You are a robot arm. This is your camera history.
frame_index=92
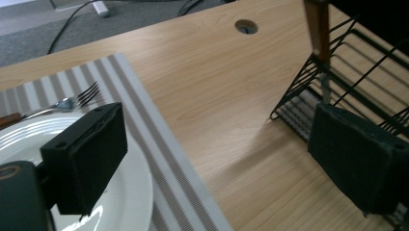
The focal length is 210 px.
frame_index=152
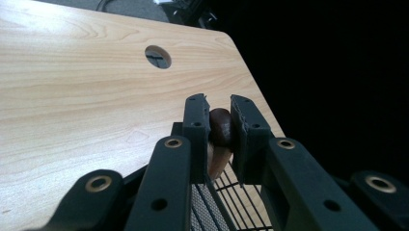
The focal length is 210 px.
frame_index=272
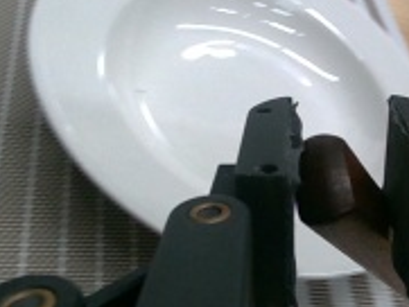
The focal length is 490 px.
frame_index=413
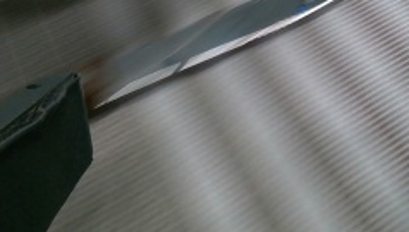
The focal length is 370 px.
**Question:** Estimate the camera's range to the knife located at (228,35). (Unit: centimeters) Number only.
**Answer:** 13.0

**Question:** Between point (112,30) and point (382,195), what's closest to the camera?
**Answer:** point (382,195)

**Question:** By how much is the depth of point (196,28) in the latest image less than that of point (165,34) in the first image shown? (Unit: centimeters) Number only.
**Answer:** 26.5

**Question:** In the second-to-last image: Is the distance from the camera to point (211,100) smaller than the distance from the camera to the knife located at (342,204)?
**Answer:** no

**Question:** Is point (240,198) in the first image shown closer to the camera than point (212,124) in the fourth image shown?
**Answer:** no

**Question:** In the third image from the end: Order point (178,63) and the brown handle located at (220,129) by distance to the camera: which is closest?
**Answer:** brown handle located at (220,129)

